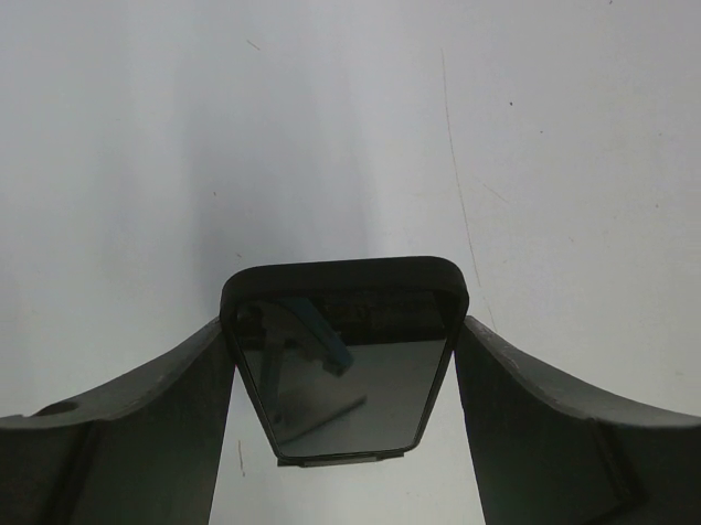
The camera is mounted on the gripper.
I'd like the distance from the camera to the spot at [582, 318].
about 12.7 inches
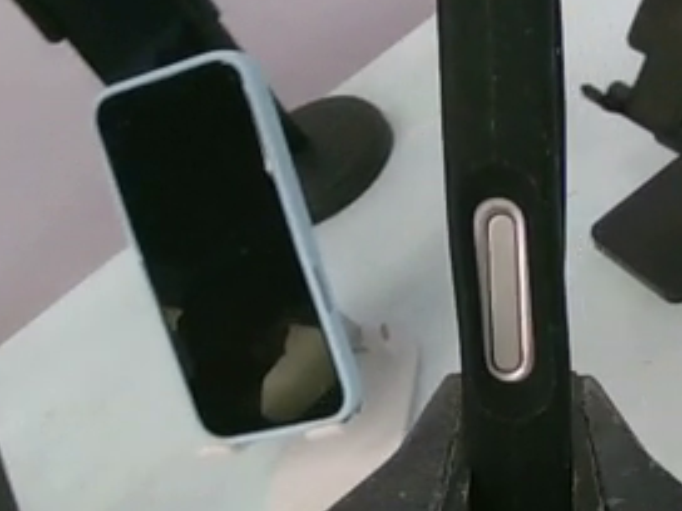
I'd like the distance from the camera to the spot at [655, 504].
about 3.5 inches
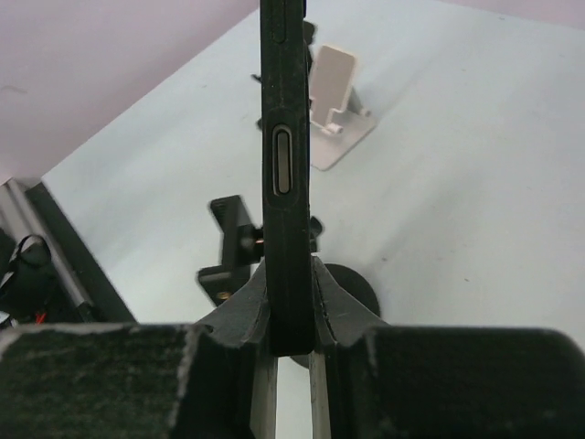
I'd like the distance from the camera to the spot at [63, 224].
about 22.1 inches
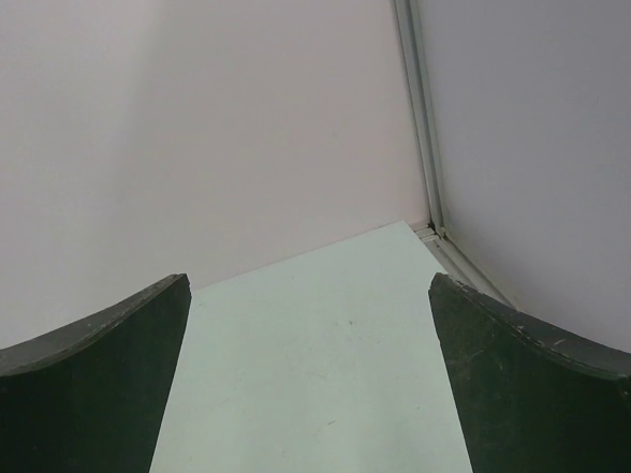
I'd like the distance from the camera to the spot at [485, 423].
about 4.1 inches
